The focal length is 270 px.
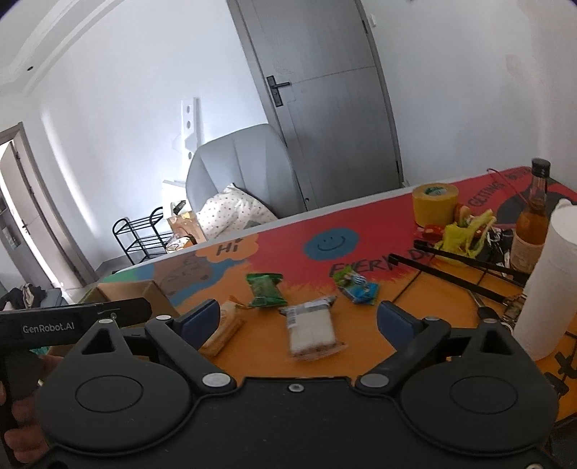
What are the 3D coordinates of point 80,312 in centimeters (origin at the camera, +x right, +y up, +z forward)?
(-12.9, -4.4, 11.9)

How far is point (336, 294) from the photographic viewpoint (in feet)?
1.143

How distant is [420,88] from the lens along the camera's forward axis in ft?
3.554

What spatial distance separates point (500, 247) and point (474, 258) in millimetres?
48

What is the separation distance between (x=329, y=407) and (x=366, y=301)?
282 mm

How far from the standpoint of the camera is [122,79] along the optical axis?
1.554 meters

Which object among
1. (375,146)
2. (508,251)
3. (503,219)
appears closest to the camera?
(508,251)

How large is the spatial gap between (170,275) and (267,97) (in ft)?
5.144

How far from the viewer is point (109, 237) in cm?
235.9

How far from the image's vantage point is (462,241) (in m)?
0.311

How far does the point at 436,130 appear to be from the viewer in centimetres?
109.0

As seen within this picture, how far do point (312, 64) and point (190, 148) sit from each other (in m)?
1.049

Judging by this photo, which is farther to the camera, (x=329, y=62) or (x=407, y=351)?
(x=329, y=62)

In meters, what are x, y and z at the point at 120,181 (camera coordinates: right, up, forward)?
(-1.592, 0.513, 2.026)

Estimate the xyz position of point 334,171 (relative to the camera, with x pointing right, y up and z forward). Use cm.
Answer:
(29.0, 50.2, 197.4)

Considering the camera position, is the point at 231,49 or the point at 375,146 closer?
the point at 231,49

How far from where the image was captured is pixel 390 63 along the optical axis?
1.334 meters

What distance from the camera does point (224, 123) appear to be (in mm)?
1788

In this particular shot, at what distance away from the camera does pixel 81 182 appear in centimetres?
202.5

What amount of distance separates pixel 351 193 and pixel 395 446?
82.94 inches

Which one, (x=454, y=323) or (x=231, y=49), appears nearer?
(x=454, y=323)

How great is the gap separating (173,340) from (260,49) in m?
1.959

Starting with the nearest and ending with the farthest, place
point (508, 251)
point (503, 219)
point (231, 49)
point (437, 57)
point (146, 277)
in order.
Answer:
point (508, 251), point (503, 219), point (146, 277), point (437, 57), point (231, 49)
